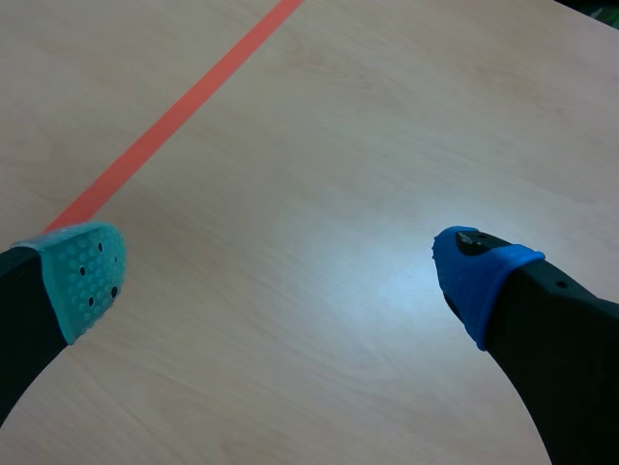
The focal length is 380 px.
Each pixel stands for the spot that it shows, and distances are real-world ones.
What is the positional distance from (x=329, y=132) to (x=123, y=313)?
0.753ft

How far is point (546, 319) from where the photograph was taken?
0.240ft

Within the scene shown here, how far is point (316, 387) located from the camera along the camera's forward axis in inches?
10.34

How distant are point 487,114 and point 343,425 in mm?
325

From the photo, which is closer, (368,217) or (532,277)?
(532,277)

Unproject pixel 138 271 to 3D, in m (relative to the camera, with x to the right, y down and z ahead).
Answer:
(-0.134, 0.031, 0.285)

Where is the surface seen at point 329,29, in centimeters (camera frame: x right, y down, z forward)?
(1.5, -22.0, 41.1)

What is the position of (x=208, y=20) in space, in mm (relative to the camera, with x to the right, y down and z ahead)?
(-115, -225, 403)

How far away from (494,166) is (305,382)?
263mm

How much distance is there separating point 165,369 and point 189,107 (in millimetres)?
232

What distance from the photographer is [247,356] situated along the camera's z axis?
26.6 centimetres

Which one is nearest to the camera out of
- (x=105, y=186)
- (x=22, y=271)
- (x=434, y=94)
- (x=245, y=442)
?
(x=22, y=271)

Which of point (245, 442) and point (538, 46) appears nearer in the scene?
point (245, 442)

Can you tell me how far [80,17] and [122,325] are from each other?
31.9 centimetres

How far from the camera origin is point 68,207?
0.298 m

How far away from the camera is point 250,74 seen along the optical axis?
14.74 inches

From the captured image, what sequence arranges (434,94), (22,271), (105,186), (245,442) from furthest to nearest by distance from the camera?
(434,94) → (105,186) → (245,442) → (22,271)

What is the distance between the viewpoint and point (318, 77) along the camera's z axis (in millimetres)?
380

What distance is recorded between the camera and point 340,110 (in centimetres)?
36.6

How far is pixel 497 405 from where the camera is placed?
0.271m

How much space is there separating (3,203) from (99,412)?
180mm

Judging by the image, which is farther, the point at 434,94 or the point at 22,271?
the point at 434,94

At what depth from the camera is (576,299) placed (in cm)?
6.7
